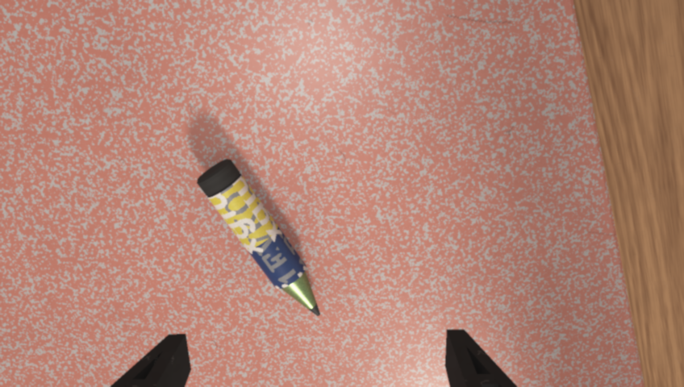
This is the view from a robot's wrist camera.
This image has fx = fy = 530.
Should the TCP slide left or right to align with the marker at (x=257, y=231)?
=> left
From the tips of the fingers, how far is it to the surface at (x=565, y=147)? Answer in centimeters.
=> about 15.9 cm
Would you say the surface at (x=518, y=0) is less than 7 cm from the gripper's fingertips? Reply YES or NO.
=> NO
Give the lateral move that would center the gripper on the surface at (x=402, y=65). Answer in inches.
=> 1.2 in to the right
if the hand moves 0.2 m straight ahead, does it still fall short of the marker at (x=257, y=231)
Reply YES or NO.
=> NO
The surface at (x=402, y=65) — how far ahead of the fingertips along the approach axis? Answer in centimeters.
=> about 11.5 cm
